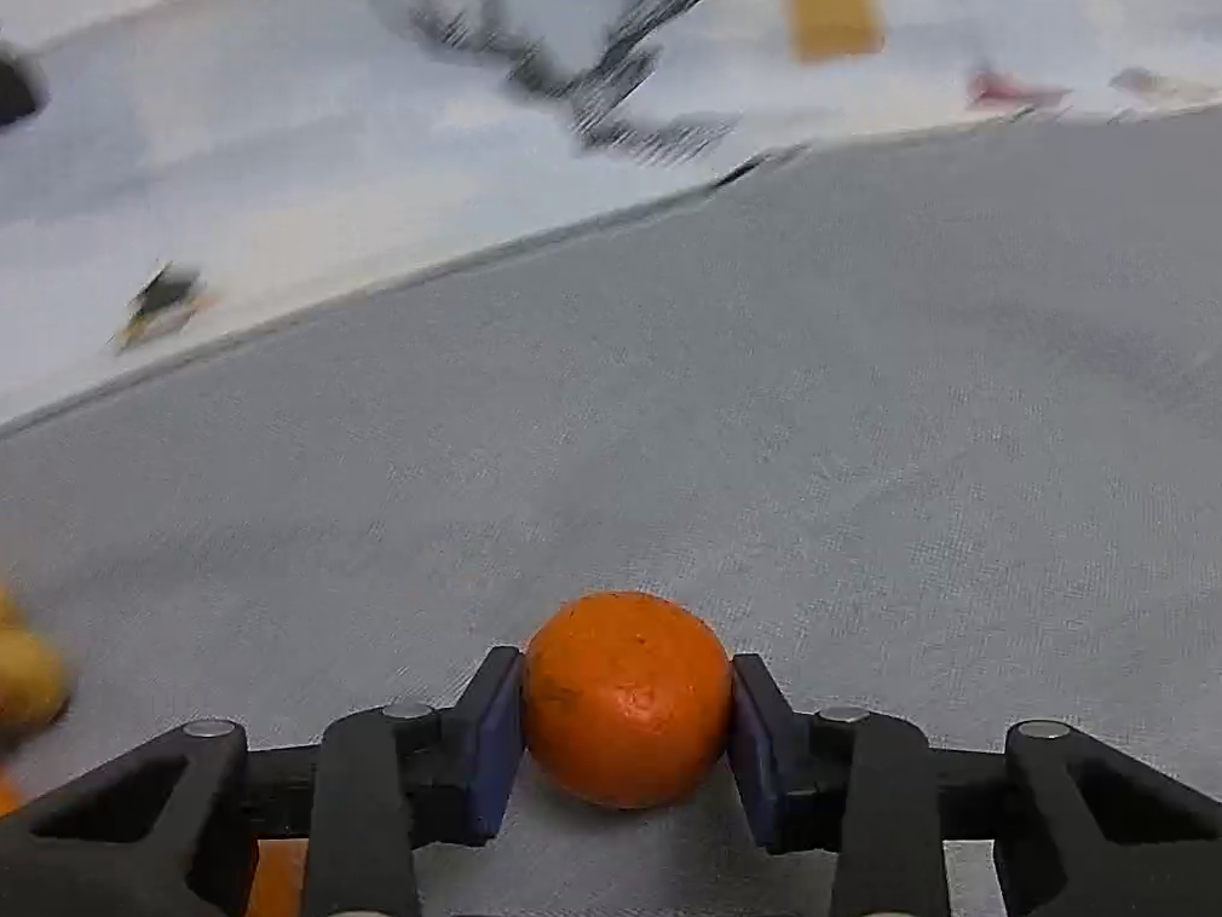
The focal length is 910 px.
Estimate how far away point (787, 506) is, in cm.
21.3
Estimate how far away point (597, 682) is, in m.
0.125
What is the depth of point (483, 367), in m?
0.283
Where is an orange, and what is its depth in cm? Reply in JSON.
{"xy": [629, 698], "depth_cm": 12.3}
